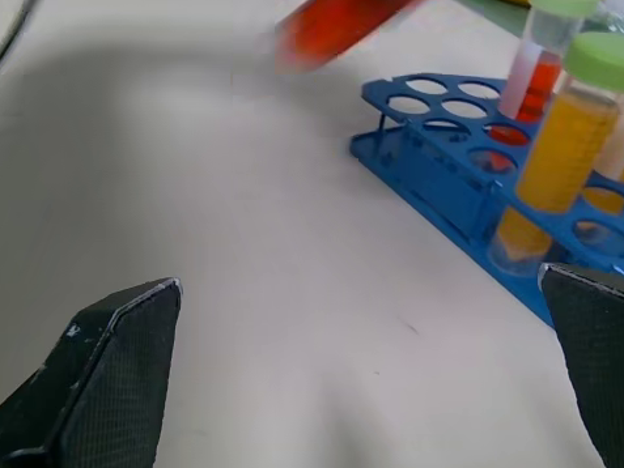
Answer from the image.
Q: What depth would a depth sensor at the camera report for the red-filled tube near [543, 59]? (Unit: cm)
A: 30.3 centimeters
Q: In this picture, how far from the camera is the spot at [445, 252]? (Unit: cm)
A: 28.6 centimeters
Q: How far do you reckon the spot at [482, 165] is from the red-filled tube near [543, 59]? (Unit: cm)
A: 8.2 centimeters
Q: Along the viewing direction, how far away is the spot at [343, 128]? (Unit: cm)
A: 38.0 centimeters
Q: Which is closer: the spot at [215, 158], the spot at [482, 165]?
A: The spot at [482, 165]
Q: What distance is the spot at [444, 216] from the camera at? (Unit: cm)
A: 29.5 centimeters
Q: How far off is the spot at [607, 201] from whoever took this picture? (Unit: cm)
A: 27.5 centimeters
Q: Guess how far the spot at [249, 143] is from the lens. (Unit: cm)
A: 34.6 centimeters
